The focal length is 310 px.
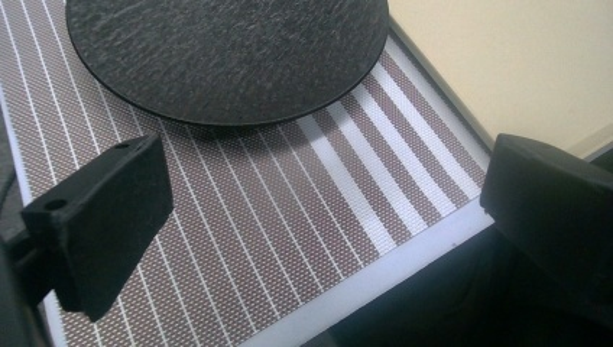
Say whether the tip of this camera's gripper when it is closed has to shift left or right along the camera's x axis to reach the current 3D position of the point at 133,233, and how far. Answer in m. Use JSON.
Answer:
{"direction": "left", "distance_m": 0.044}

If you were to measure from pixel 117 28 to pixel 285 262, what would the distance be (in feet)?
0.591

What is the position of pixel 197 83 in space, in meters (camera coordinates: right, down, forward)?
(-0.066, -0.054, 0.188)

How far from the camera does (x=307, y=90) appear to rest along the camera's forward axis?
18.8 centimetres

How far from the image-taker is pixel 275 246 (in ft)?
0.554

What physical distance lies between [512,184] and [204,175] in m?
0.150

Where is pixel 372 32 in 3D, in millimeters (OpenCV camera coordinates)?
(44, -95, 210)

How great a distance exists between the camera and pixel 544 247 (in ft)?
0.239

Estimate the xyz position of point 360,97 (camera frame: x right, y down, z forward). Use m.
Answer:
(0.037, -0.052, 0.214)

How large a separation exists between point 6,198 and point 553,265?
0.234m

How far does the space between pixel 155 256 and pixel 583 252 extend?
168 mm

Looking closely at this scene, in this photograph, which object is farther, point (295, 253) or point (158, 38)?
point (158, 38)

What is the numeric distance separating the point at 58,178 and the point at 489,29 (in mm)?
314

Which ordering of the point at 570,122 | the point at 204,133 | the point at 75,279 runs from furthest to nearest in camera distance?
the point at 570,122
the point at 204,133
the point at 75,279

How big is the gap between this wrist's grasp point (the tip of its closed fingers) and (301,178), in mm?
79

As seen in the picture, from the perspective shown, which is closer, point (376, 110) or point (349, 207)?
point (349, 207)

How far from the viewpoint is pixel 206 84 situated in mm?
188

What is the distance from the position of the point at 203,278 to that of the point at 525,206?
0.142m

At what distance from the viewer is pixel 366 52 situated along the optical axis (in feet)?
0.665

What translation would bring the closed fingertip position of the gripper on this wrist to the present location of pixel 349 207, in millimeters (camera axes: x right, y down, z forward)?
(20, 24, 74)

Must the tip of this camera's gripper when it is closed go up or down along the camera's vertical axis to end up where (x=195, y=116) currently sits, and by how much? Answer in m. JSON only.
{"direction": "up", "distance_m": 0.027}

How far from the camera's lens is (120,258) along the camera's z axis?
6.7cm

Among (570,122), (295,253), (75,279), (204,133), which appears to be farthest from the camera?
(570,122)

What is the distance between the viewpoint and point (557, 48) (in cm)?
24.8

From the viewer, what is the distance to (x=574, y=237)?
0.066 metres

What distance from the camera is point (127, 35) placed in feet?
0.647

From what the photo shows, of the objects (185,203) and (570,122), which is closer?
(185,203)
